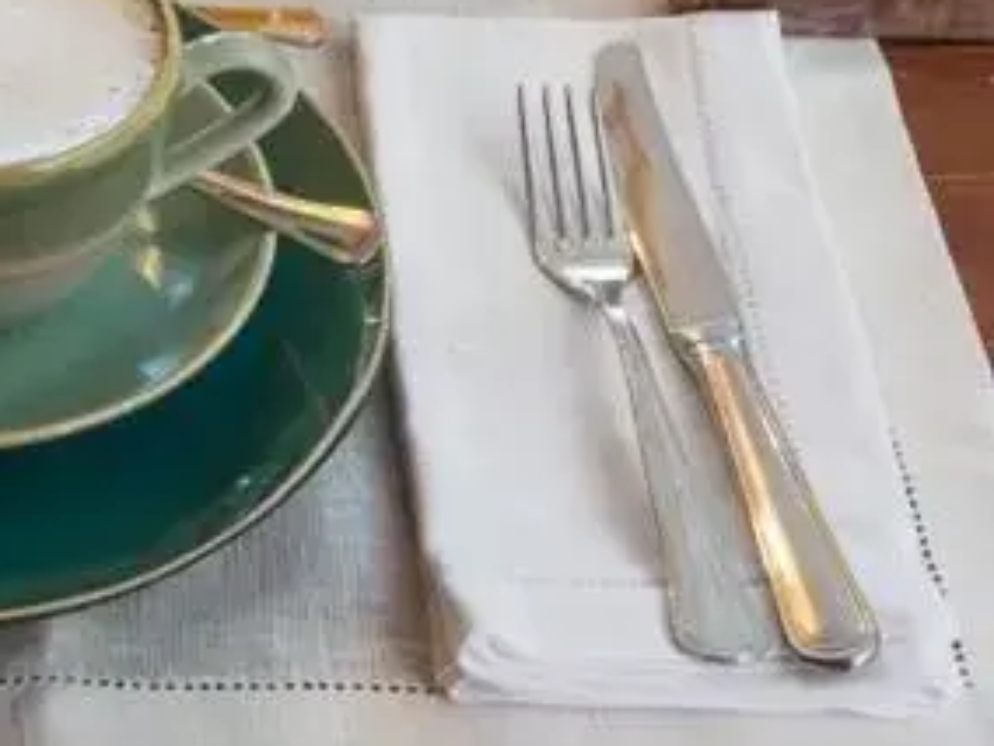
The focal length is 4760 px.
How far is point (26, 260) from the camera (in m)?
1.208
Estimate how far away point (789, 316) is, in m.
1.275
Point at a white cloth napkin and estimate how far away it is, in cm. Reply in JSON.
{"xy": [565, 387], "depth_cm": 125.4}
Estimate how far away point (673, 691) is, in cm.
117.2
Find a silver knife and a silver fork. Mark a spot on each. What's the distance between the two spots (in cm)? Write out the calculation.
Silver knife: pixel (729, 376), depth ≈ 125.0 cm
Silver fork: pixel (670, 464), depth ≈ 122.6 cm
Offset across the image ≈ 2.8 cm
Depth offset = 125.0 − 122.6 = 2.4 cm
Total distance = √(offset across the image² + depth offset²) = √(2.8² + 2.4²) = 3.7 cm
